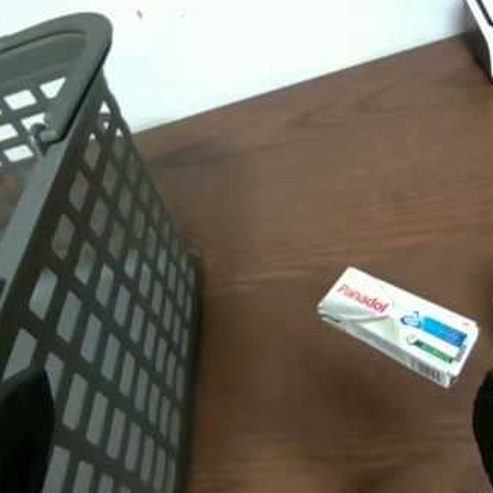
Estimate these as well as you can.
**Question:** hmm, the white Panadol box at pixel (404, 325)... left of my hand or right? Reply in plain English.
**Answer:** Right!

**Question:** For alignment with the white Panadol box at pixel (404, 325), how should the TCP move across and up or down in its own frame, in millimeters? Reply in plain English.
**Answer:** The gripper should go 110 mm right and 173 mm down.

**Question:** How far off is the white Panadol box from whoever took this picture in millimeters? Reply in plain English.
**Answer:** The white Panadol box sits about 388 mm away.

